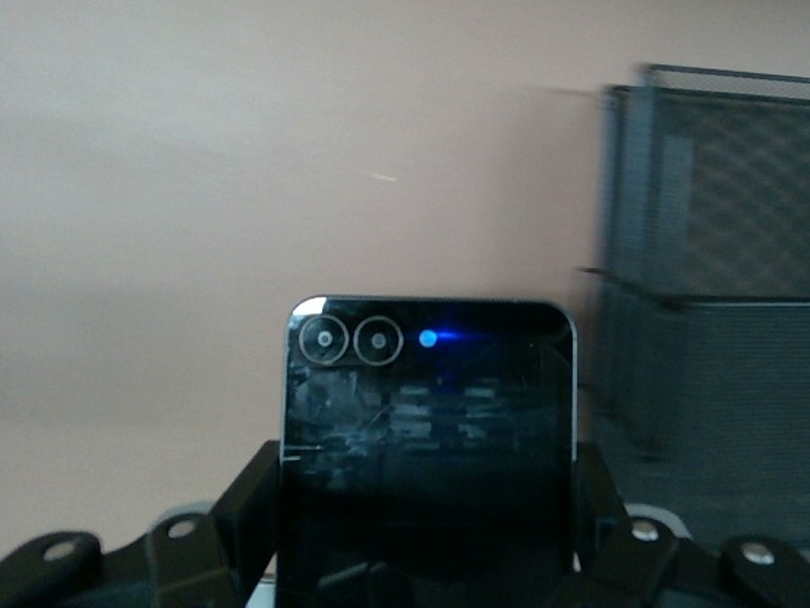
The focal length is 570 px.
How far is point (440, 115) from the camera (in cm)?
40.2
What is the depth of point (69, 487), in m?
0.394
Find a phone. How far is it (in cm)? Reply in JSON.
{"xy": [428, 446], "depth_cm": 14.2}
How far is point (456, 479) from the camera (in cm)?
14.2
